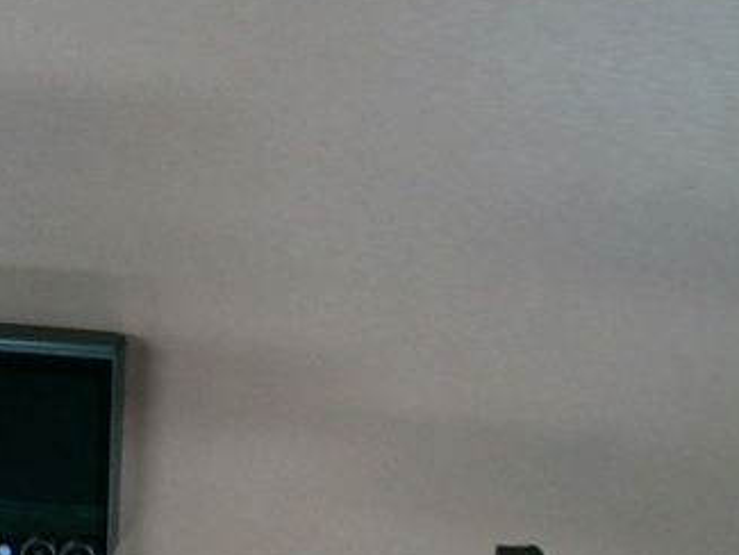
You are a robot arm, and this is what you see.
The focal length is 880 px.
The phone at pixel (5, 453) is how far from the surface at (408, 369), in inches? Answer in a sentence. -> A straight line from the surface at (408, 369) to the phone at pixel (5, 453) would be 5.2in long.
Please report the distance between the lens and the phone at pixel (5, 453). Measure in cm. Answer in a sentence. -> Measured from the camera, the phone at pixel (5, 453) is 27.1cm away.
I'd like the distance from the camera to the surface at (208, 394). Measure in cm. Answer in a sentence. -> The distance from the camera to the surface at (208, 394) is 28.7cm.
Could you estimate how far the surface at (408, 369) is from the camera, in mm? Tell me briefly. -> From the lens, the surface at (408, 369) is about 290mm away.
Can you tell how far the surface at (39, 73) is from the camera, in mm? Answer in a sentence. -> From where the picture was taken, the surface at (39, 73) is about 261mm away.
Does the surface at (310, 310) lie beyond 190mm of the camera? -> Yes.
